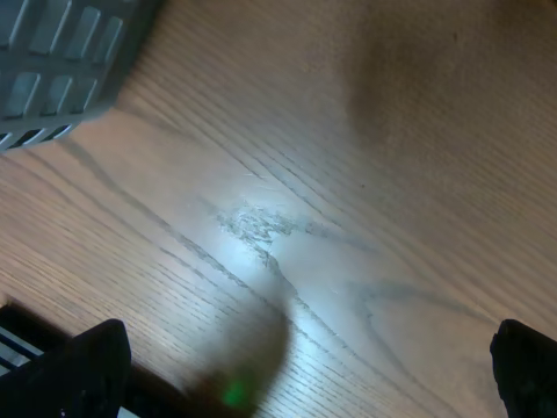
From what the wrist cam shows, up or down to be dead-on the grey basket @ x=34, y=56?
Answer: Up.
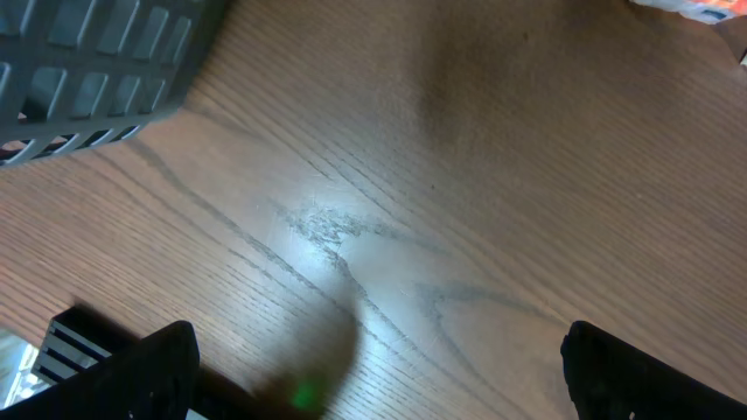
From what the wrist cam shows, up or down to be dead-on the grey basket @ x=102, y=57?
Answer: Up.
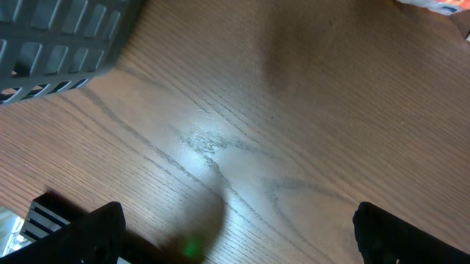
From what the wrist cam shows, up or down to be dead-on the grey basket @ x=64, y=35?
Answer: Up.
